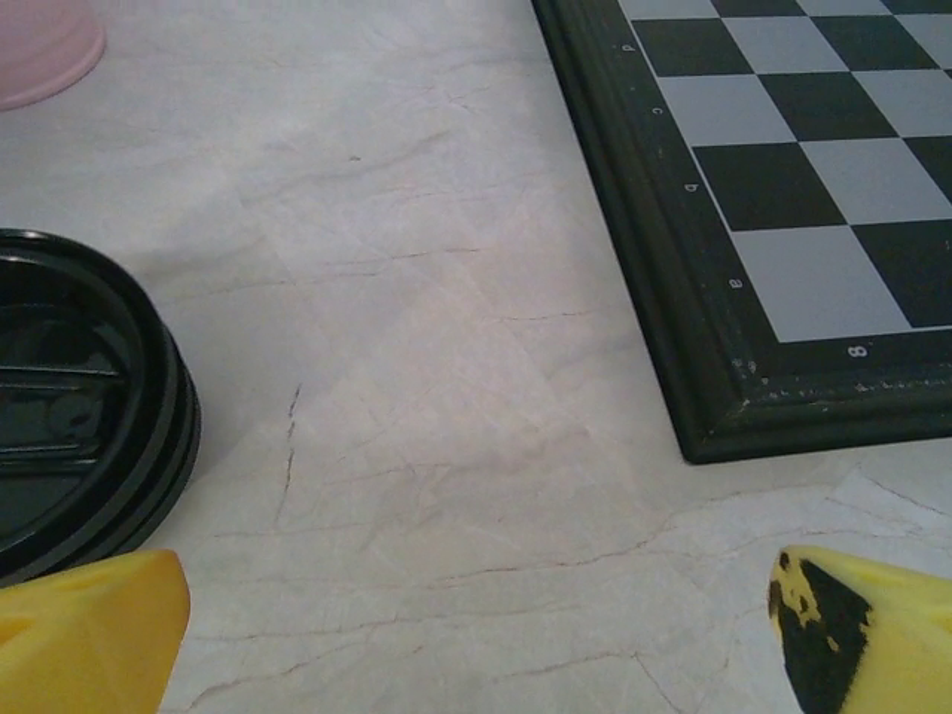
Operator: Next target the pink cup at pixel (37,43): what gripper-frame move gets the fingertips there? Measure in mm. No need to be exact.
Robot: Left: 184 mm / up: 84 mm / forward: 209 mm
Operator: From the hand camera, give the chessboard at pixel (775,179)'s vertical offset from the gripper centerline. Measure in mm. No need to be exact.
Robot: Up: 41 mm
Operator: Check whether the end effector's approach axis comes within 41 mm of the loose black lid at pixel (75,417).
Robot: No
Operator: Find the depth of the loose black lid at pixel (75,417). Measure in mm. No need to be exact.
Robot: 145 mm
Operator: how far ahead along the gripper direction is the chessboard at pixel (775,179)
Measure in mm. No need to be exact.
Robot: 134 mm
